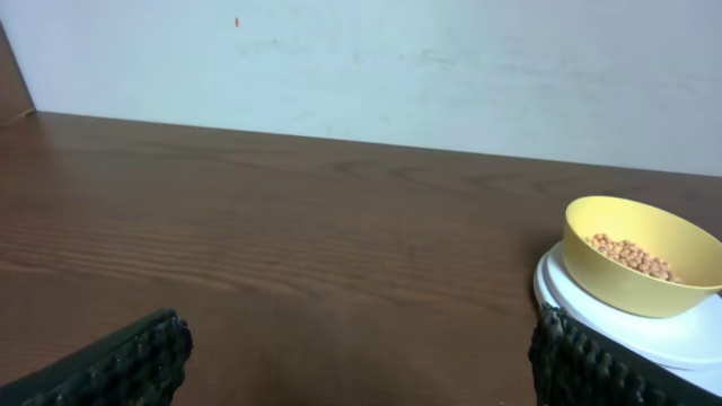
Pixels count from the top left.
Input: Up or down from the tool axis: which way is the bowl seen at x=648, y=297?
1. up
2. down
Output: 2
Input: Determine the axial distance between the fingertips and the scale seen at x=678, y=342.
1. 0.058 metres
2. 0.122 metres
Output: 2
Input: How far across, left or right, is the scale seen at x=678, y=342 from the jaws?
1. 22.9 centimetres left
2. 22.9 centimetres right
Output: 2
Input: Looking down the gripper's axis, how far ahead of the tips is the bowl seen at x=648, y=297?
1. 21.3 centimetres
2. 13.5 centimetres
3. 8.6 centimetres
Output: 2
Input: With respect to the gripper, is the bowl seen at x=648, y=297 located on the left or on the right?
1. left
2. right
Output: 2
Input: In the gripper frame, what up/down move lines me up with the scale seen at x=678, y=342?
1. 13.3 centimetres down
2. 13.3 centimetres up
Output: 1
